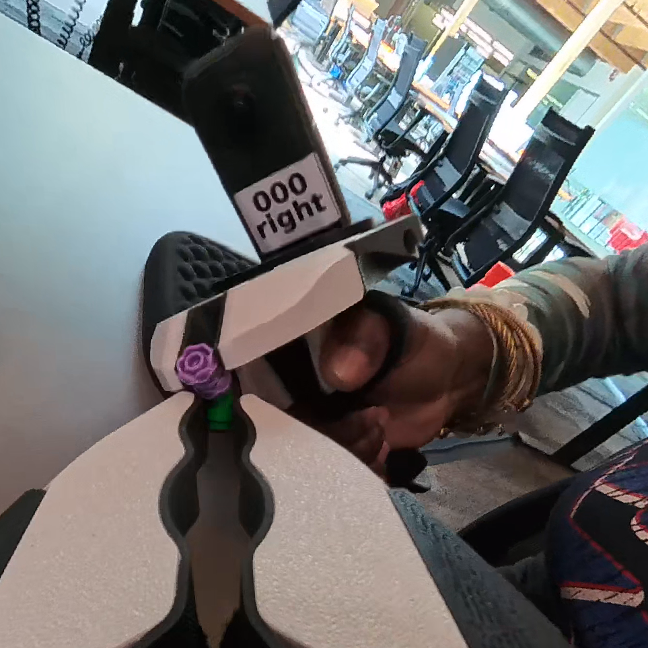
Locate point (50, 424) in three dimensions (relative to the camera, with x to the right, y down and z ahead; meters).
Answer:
(-0.109, 0.040, 0.197)

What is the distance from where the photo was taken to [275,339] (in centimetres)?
12.6

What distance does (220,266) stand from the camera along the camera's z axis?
361 mm

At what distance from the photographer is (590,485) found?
0.915 feet

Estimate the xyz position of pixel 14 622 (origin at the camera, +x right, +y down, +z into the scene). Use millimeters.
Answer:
(-40, 38, 58)

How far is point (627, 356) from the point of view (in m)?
0.40

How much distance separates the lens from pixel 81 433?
0.664 ft

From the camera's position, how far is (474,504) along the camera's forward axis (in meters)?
1.92

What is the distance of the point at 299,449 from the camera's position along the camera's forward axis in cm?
10.1

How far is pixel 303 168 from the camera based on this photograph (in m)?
0.25

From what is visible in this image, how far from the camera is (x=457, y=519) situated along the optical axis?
1.78m

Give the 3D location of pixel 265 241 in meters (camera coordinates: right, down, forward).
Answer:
(-0.030, -0.035, 0.262)
